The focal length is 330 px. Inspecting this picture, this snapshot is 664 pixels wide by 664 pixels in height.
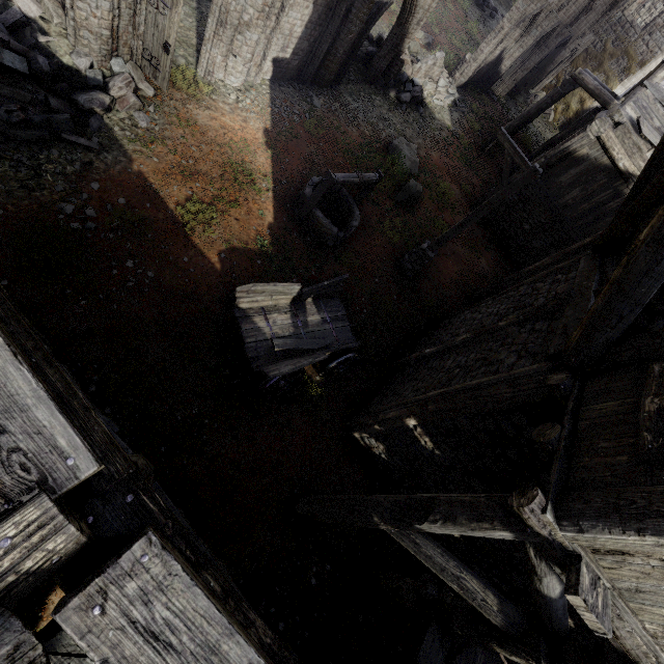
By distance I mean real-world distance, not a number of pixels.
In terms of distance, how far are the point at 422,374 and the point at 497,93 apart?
26252 millimetres

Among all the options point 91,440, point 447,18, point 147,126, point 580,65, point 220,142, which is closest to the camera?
point 91,440

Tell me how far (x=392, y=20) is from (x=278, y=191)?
19.4 m

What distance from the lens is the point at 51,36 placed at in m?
7.58

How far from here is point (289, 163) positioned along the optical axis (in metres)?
10.8

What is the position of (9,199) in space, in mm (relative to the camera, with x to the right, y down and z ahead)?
(-6311, -2591, 6504)

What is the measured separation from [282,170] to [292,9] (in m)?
4.64

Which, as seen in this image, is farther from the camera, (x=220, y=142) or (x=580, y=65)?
(x=580, y=65)

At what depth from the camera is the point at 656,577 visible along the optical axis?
2.79m

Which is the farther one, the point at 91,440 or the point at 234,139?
the point at 234,139

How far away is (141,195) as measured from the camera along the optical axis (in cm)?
791

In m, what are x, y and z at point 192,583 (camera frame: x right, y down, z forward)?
(-0.64, 1.15, 1.52)

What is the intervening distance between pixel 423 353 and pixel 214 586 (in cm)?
790

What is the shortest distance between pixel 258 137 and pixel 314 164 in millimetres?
1972

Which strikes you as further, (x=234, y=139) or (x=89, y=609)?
(x=234, y=139)

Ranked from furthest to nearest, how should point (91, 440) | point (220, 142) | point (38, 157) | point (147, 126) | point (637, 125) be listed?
point (637, 125), point (220, 142), point (147, 126), point (38, 157), point (91, 440)

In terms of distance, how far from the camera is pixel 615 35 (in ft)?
82.3

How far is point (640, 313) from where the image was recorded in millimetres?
4617

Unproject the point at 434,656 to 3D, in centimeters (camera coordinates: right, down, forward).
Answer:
(157, 498, 510)

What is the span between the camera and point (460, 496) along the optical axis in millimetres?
4020

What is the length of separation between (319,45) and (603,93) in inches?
513

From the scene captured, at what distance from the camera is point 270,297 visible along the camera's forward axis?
24.6 ft

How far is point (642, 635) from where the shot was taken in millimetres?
3080
